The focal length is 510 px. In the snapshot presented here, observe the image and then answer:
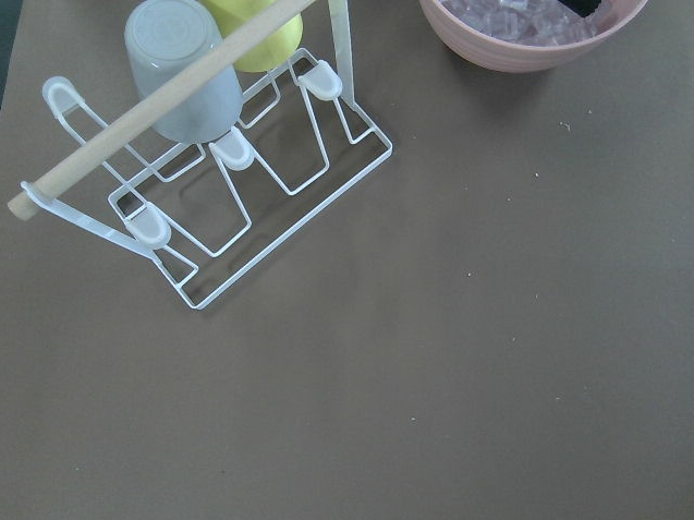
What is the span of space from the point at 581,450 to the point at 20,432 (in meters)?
0.469

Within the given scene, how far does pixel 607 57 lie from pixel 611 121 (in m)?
0.064

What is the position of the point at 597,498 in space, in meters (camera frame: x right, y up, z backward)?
(0.203, -0.193, -0.407)

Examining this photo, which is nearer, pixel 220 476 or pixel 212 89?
pixel 212 89

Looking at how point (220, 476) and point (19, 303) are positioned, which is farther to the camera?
point (19, 303)

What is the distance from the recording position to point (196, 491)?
41.5 cm

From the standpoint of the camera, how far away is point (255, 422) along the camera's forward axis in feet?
1.388

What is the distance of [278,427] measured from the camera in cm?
42.2

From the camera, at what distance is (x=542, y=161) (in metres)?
0.457

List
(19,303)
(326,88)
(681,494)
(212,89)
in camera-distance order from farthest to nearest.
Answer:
(19,303)
(681,494)
(212,89)
(326,88)

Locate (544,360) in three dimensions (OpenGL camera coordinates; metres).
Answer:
(0.166, -0.085, -0.426)

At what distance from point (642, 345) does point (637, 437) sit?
0.250 ft

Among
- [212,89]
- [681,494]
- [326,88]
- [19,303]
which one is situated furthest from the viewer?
[19,303]

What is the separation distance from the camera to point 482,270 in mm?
441

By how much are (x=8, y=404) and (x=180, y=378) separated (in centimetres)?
15.0

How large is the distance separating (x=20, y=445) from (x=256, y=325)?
22.2 centimetres

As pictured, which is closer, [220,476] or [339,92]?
[339,92]

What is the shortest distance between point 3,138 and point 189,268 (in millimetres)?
221

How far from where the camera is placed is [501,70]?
430mm

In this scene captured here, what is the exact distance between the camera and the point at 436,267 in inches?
17.42

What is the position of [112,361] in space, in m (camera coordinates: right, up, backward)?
(-0.201, -0.087, -0.435)

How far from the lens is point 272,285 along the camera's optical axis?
0.443m

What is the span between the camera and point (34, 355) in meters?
0.438
